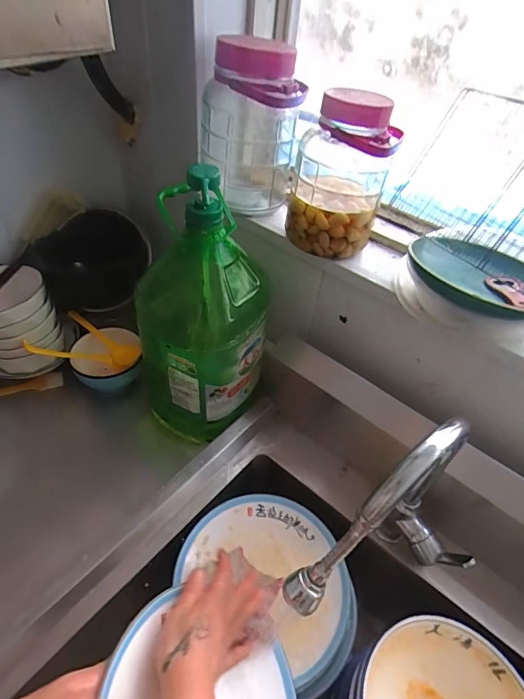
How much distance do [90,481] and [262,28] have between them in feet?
2.78

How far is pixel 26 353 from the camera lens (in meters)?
0.75

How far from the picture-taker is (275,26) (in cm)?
72.7

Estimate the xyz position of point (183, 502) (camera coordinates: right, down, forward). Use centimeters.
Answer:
(-12.2, 23.8, 64.3)

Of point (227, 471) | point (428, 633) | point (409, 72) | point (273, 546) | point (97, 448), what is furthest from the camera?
point (409, 72)

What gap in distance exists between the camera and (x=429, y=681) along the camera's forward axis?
0.52 meters

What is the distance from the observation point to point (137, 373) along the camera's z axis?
79.1cm

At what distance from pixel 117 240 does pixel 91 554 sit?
23.37 inches

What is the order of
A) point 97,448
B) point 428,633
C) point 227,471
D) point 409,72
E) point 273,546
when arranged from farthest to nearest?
point 409,72 > point 97,448 > point 227,471 > point 273,546 > point 428,633

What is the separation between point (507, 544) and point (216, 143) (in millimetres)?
771

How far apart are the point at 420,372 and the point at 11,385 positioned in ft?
2.49

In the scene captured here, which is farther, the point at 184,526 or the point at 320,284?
the point at 320,284

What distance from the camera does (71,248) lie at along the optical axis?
868 mm

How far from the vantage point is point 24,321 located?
724 mm

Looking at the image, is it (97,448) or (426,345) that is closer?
(426,345)

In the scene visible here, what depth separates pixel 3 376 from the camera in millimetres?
794

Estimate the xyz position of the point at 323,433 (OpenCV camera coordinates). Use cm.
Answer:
(11.1, 15.1, 74.5)

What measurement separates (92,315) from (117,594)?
1.710 feet

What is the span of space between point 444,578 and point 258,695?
0.32 meters

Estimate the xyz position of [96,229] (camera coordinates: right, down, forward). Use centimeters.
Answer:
(-34.4, -25.0, 86.0)

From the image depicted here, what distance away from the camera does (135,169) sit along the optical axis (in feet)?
2.96

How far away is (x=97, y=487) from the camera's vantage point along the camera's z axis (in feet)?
2.40

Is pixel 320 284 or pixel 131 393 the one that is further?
pixel 131 393
